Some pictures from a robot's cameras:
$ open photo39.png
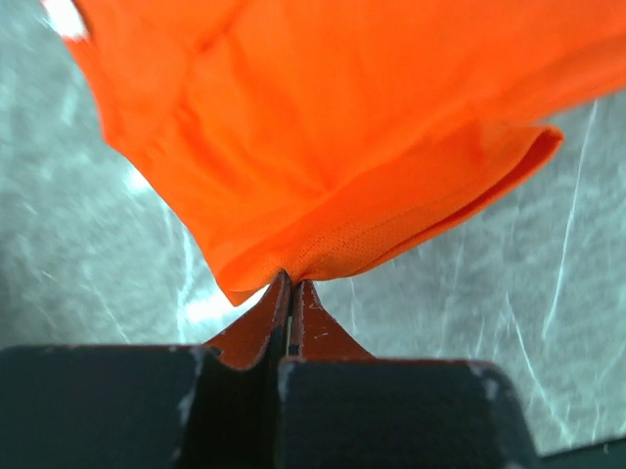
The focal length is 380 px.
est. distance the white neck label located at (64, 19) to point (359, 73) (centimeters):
20
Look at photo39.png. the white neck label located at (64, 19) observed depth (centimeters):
25
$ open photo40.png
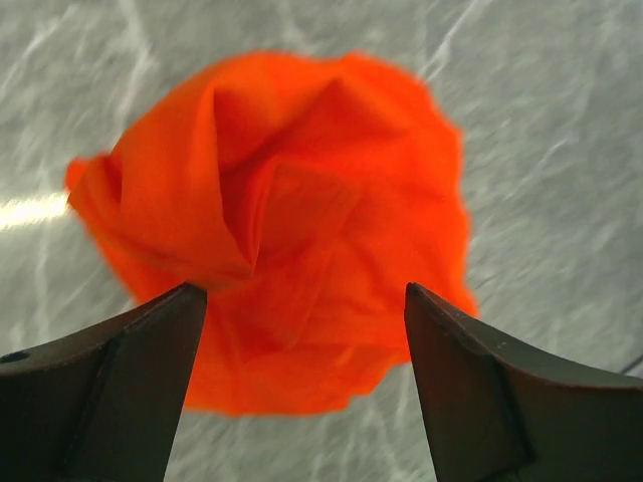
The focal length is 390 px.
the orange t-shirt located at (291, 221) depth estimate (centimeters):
26
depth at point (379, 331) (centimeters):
31
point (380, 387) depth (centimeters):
35
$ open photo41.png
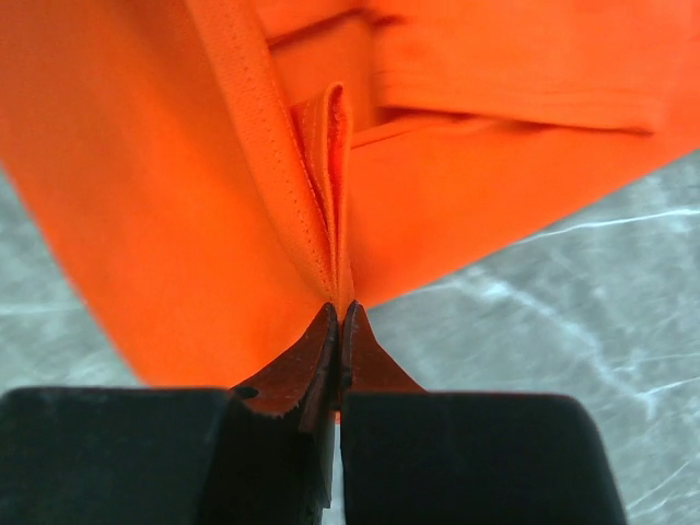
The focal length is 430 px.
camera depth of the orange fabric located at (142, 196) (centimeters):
20
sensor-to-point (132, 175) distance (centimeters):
20
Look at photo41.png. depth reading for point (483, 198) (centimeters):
22
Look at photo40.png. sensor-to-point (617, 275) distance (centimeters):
51
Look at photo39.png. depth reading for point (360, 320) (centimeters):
29
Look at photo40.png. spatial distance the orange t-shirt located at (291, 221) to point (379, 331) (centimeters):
12
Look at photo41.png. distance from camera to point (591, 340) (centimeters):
26
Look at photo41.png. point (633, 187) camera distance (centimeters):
24
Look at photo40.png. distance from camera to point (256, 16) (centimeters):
29
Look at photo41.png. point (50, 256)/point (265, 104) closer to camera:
point (265, 104)
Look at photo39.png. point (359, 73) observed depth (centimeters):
26
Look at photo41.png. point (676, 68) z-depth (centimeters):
21
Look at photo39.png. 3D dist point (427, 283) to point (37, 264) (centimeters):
30
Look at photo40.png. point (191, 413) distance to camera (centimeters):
28
